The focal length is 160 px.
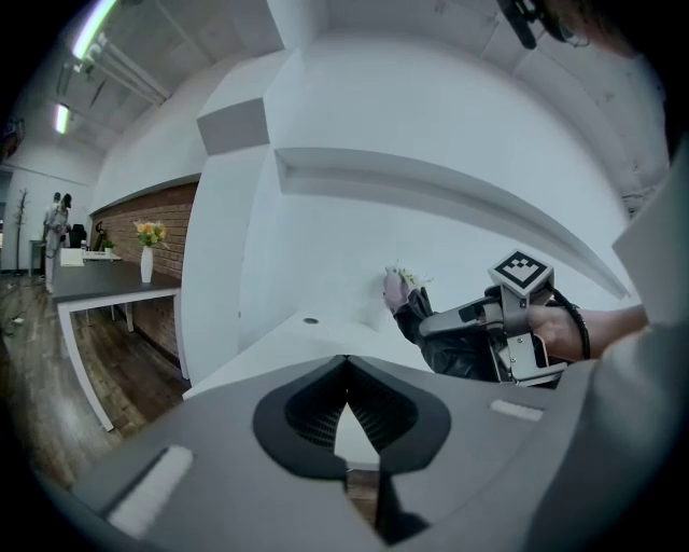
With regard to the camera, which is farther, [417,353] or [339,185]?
[339,185]

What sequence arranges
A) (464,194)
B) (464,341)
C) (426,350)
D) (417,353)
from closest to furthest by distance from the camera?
(464,341)
(426,350)
(417,353)
(464,194)

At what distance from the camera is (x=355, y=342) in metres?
0.53

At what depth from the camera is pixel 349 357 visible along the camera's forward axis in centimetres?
10.1

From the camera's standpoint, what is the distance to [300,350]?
16.45 inches

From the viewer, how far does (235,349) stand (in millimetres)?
586

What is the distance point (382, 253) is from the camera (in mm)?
701

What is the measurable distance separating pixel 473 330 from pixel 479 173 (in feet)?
2.44

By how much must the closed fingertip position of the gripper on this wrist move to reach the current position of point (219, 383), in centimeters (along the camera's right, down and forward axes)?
(-24.0, 14.9, 11.4)

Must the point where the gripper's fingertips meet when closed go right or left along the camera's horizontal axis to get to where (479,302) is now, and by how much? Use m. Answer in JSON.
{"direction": "right", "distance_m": 0.157}

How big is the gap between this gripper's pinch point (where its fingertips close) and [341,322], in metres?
0.61

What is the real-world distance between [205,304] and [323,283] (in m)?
0.56

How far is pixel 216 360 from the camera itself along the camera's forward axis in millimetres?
604

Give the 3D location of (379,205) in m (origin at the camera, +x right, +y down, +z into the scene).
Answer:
(0.162, -0.314, 0.697)

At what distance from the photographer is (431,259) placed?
0.68 metres

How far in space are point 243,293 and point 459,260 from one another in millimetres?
961

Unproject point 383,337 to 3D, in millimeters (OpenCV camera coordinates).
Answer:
(158, 251, 606)

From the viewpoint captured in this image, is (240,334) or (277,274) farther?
(277,274)

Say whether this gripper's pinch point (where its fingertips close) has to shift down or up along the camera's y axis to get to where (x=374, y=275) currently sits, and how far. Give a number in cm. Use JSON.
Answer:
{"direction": "up", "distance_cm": 4.8}

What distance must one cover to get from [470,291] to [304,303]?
0.80 meters

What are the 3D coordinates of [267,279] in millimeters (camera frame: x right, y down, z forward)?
(-375, 27, 755)

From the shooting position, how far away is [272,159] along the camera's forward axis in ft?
1.95

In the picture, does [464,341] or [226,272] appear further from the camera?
[226,272]

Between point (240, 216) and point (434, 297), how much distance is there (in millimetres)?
899

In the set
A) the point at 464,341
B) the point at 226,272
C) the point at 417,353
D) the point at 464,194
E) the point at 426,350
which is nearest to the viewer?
the point at 464,341

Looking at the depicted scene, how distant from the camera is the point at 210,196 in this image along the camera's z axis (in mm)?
585

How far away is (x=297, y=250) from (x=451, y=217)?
74.8 centimetres
